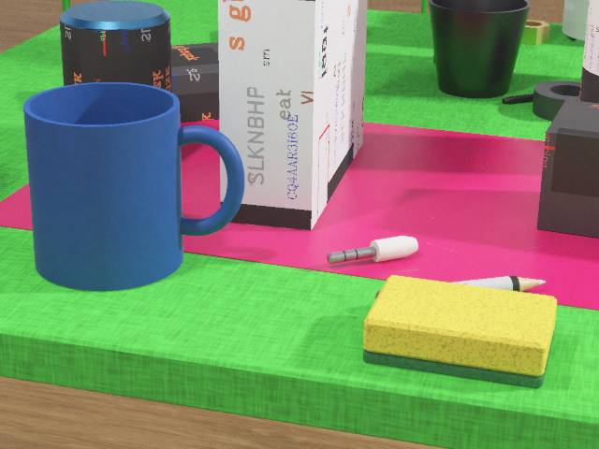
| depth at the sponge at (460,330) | 59 cm |
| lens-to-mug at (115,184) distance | 66 cm |
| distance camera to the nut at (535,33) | 121 cm |
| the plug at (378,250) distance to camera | 72 cm |
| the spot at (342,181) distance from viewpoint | 85 cm |
